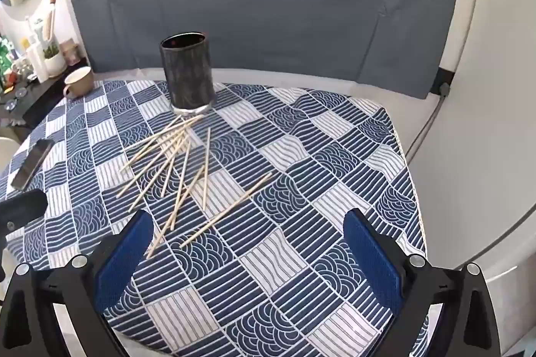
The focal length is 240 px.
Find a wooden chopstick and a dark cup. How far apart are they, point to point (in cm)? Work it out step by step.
Wooden chopstick: pixel (221, 215), depth ≈ 34.3 cm
Dark cup: pixel (185, 54), depth ≈ 42.3 cm
Gap across the image ≈ 29.2 cm
Depth gap = 42.3 - 34.3 = 8.0 cm
Total distance = sqrt(gap across the image^2 + depth gap^2) = sqrt(29.2^2 + 8.0^2) = 30.3 cm
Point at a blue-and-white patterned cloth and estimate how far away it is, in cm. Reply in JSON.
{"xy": [270, 294], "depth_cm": 25.8}
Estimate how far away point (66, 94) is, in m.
0.559
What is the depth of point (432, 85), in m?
0.523
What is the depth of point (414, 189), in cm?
35.8
